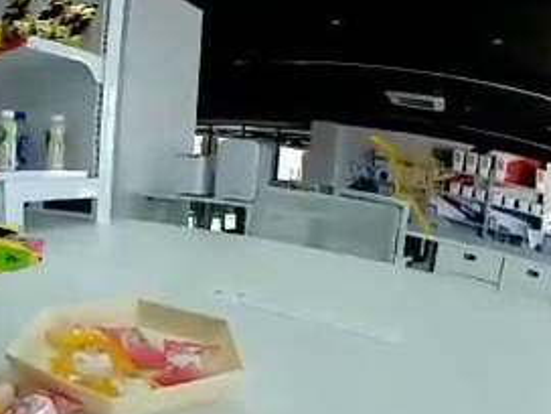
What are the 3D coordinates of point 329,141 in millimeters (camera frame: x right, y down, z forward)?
(936, -1133, 7210)

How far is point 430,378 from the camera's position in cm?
42.7

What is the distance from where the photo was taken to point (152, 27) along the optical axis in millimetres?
3136

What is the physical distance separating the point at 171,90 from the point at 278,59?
234.2 cm

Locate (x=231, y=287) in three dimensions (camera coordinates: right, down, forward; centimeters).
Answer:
(-7.1, 13.1, 68.8)

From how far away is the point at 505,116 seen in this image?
19.745ft

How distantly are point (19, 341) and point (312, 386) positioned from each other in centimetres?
27.3

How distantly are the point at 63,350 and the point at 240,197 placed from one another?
8.090 feet

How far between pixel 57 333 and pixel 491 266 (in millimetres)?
2363

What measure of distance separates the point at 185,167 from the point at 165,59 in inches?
41.80

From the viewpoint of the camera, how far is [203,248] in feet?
3.346

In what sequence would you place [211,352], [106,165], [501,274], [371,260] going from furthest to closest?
1. [501,274]
2. [106,165]
3. [371,260]
4. [211,352]

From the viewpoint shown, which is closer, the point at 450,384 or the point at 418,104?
the point at 450,384

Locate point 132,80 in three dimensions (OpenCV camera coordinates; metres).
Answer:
(-0.986, -0.974, 2.945)

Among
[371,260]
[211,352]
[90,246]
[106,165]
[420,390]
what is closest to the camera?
[211,352]

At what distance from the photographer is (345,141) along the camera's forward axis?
7193 mm

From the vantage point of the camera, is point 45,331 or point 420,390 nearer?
point 45,331

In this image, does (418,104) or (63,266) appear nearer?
(63,266)

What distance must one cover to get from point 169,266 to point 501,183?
723.6cm

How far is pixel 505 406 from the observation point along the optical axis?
37.6 centimetres

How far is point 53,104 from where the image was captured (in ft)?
4.021

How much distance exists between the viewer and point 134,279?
67.0 cm

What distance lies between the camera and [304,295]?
0.700m
